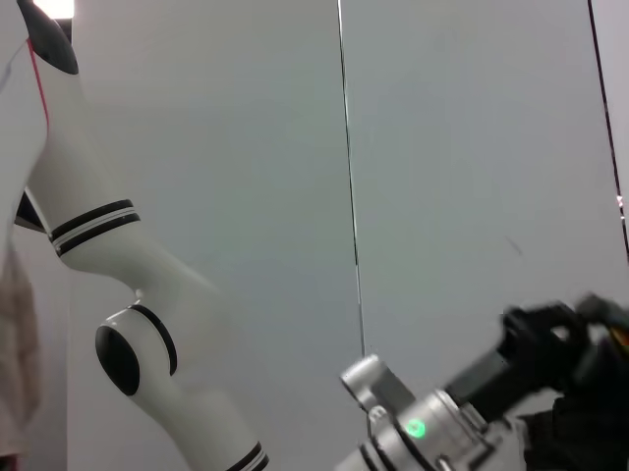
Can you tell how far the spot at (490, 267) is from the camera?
87.4 cm
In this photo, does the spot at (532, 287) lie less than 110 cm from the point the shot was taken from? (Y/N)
Y
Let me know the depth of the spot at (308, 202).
89.4 cm
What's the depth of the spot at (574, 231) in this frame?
87.4 cm
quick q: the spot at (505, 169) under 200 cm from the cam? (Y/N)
Y
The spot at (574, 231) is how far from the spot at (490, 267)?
13.2 cm
